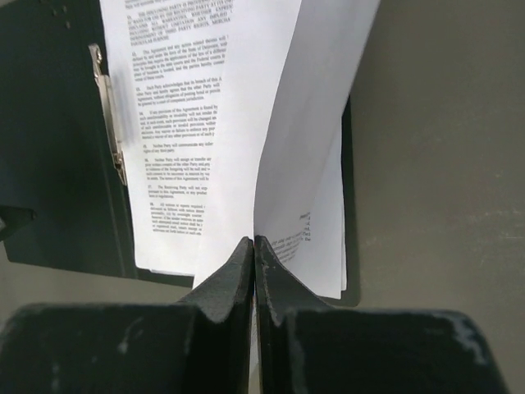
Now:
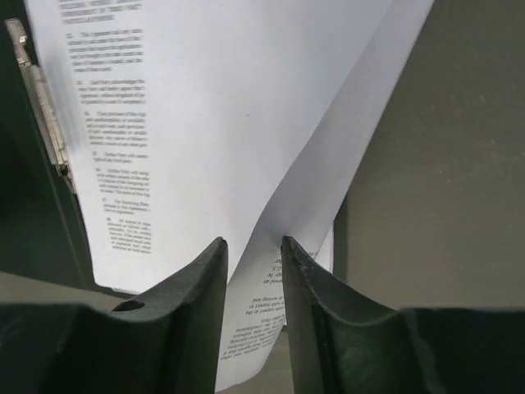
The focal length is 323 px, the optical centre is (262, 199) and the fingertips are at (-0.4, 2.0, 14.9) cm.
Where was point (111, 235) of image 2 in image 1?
[153, 219]
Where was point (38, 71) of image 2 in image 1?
[108, 80]
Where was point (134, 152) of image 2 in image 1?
[177, 141]
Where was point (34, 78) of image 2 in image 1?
[105, 84]
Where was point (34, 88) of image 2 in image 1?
[105, 92]
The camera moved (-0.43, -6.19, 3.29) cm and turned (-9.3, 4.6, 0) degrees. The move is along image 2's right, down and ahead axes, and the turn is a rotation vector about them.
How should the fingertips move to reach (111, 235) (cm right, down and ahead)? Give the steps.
Match in image 1: (153, 219)
Lens distortion: small
Without the rotation = (153, 219) rotated by (9.3, -4.6, 0) degrees = (123, 166)
Shift in y = 166 - 235 = -69 px
Pixels from centre = 166 - 199 = -33 px
Depth = (focal length * move down - pixels from centre * move ahead) / shift = (323 * (-6.19) - (-33) * 3.29) / (-69) = (-1999.37 - (-108.57)) / (-69) = -1890.8 / (-69) = 27.4 cm
Right of the camera: about -13.0 cm
Down from the camera: about 3.1 cm
From the fingertips = (right, down, depth) - fingertips = (-13.0, 3.1, 27.4) - (-0.4, 2.0, 14.9) = (-12.6, 1.1, 12.5) cm
Between the fingers? no
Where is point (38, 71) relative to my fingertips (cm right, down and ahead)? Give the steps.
Match in image 1: (108, 80)
Lens distortion: small
Without the rotation = (108, 80) rotated by (9.3, -4.6, 0) degrees = (61, 9)
Shift in y = 9 - 71 = -62 px
Pixels from centre = 9 - 199 = -190 px
Depth = (focal length * move down - pixels from centre * move ahead) / shift = (323 * (-6.19) - (-190) * 3.29) / (-62) = (-1999.37 - (-625.1)) / (-62) = -1374.27 / (-62) = 22.2 cm
Right of the camera: about -15.6 cm
Down from the camera: about -9.0 cm
From the fingertips = (right, down, depth) - fingertips = (-15.6, -9.0, 22.2) - (-0.4, 2.0, 14.9) = (-15.2, -11.0, 7.3) cm
Between the fingers? no
